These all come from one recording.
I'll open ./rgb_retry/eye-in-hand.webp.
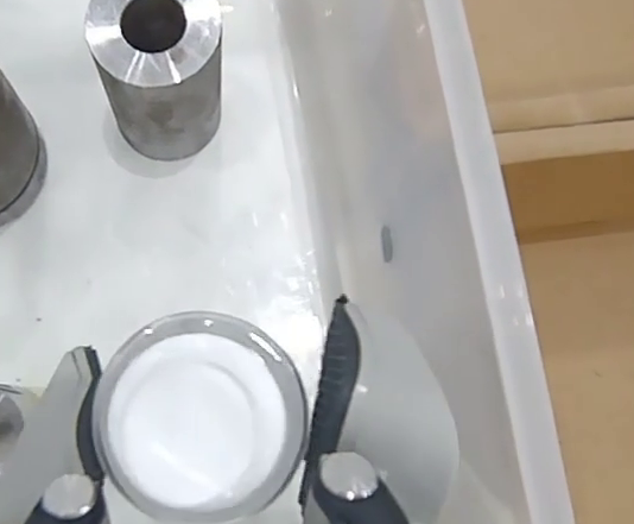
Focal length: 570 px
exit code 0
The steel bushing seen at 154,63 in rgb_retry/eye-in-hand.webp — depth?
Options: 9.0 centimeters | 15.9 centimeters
15.9 centimeters
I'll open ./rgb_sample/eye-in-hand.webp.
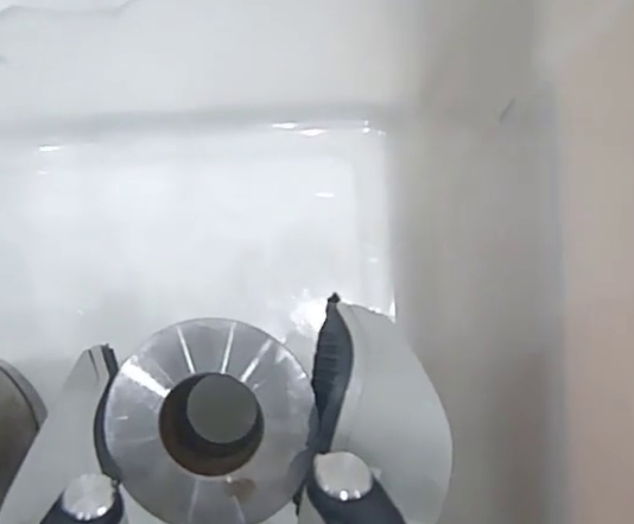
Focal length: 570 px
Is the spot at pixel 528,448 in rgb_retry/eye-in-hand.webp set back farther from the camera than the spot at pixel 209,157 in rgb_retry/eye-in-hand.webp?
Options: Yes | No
No
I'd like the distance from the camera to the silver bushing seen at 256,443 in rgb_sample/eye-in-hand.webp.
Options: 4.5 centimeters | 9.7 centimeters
9.7 centimeters
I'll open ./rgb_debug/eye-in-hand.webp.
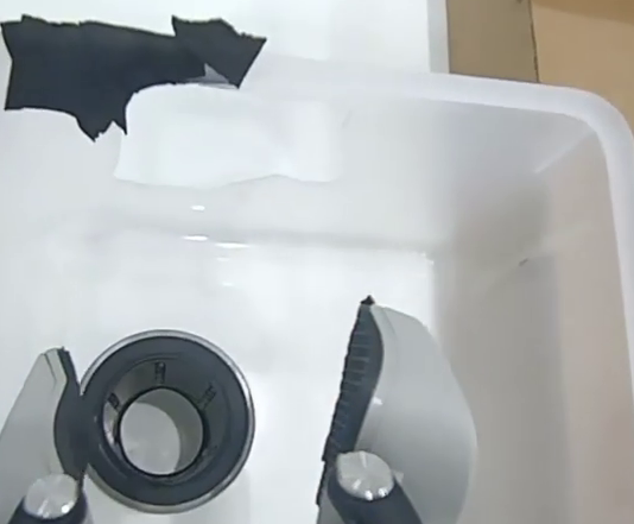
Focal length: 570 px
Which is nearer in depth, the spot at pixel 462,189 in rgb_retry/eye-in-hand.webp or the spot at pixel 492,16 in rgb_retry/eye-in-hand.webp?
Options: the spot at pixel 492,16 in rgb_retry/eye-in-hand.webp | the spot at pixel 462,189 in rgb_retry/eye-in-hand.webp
the spot at pixel 462,189 in rgb_retry/eye-in-hand.webp
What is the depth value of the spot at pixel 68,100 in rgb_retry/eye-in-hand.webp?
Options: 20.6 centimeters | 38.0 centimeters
20.6 centimeters
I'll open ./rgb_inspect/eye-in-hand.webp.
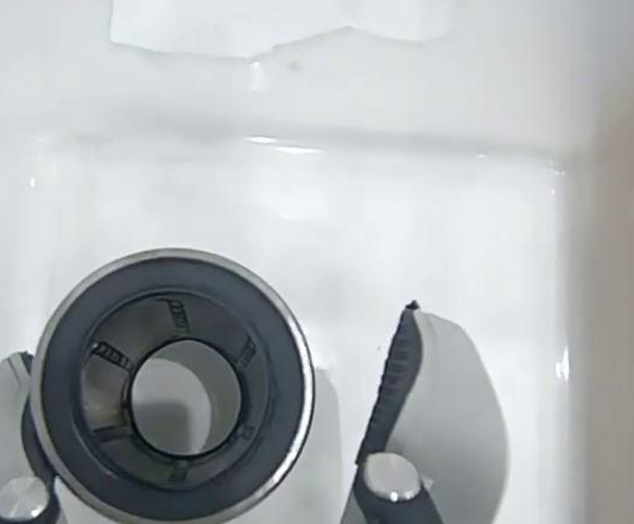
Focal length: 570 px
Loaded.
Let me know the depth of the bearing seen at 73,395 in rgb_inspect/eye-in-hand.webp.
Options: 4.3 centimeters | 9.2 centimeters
9.2 centimeters
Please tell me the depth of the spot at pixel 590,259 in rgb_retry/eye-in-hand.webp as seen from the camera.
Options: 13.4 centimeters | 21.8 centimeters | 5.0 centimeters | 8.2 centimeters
21.8 centimeters
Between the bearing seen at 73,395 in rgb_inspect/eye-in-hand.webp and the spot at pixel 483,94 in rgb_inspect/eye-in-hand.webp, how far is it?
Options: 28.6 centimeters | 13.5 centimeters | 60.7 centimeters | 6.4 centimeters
13.5 centimeters
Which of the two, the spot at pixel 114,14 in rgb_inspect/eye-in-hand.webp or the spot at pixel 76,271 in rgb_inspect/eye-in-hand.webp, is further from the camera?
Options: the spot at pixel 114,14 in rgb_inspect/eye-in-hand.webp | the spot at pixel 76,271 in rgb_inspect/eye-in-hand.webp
the spot at pixel 76,271 in rgb_inspect/eye-in-hand.webp
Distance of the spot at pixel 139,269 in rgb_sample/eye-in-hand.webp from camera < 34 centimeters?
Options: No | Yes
Yes
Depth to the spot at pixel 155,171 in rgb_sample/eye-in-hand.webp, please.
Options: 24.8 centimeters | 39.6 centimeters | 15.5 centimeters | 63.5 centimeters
15.5 centimeters
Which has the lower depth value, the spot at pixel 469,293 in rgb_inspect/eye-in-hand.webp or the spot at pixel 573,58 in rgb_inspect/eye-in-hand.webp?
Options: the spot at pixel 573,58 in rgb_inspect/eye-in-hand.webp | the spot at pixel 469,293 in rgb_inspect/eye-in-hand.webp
the spot at pixel 573,58 in rgb_inspect/eye-in-hand.webp
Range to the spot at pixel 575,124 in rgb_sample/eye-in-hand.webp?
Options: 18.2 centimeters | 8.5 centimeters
8.5 centimeters
